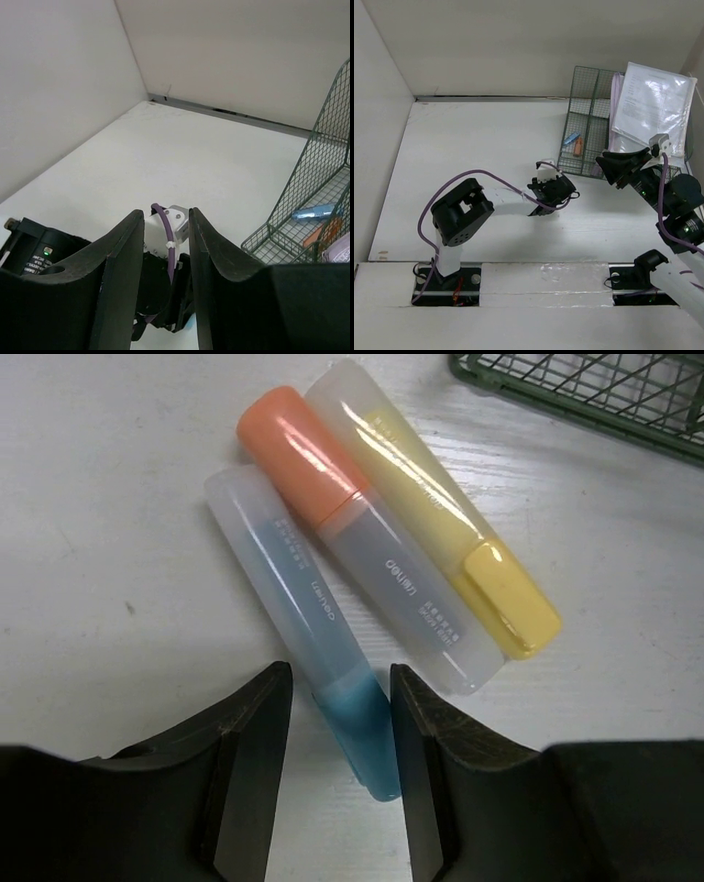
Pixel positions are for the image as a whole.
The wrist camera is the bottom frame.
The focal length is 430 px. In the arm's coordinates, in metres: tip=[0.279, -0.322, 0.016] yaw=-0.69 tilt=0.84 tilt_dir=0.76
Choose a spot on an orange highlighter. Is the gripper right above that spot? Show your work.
Orange highlighter: at (352, 519)
Going straight down, the gripper lands at: (338, 671)
Gap right in the image ≈ 0.003 m
Gap up in the image ≈ 0.049 m
Image right, in the arm's axes = (cos(yaw), sin(yaw)) = (cos(-0.69), sin(-0.69)) = (0.771, -0.637)
Image up, in the arm's axes = (-sin(yaw), cos(yaw)) = (0.637, 0.771)
Move = gap right × image right + gap up × image up = 0.003 × (0.771, -0.637) + 0.049 × (0.637, 0.771) = (0.034, 0.036) m
Goal = tip + move = (0.279, -0.322) + (0.034, 0.036) = (0.313, -0.286) m
Distance to move = √(0.034² + 0.036²) = 0.050 m
Lined up (within 0.02 m)? 0.050 ≥ 0.02, so no
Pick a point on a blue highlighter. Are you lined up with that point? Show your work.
Blue highlighter: at (297, 585)
Going straight down, the gripper lands at: (338, 671)
Gap right in the image ≈ -0.014 m
Gap up in the image ≈ 0.029 m
Image right, in the arm's axes = (cos(yaw), sin(yaw)) = (cos(-0.69), sin(-0.69)) = (0.771, -0.637)
Image up, in the arm's axes = (-sin(yaw), cos(yaw)) = (0.637, 0.771)
Move = gap right × image right + gap up × image up = -0.014 × (0.771, -0.637) + 0.029 × (0.637, 0.771) = (0.008, 0.031) m
Goal = tip + move = (0.279, -0.322) + (0.008, 0.031) = (0.287, -0.291) m
Distance to move = √(0.008² + 0.031²) = 0.032 m
Lined up (within 0.02 m)? 0.032 ≥ 0.02, so no
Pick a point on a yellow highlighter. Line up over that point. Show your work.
Yellow highlighter: at (440, 541)
Going straight down, the gripper lands at: (338, 671)
Gap right in the image ≈ 0.033 m
Gap up in the image ≈ 0.043 m
Image right, in the arm's axes = (cos(yaw), sin(yaw)) = (cos(-0.69), sin(-0.69)) = (0.771, -0.637)
Image up, in the arm's axes = (-sin(yaw), cos(yaw)) = (0.637, 0.771)
Move = gap right × image right + gap up × image up = 0.033 × (0.771, -0.637) + 0.043 × (0.637, 0.771) = (0.053, 0.012) m
Goal = tip + move = (0.279, -0.322) + (0.053, 0.012) = (0.332, -0.310) m
Distance to move = √(0.053² + 0.012²) = 0.054 m
Lined up to begin with (within 0.02 m)? 0.054 ≥ 0.02, so no
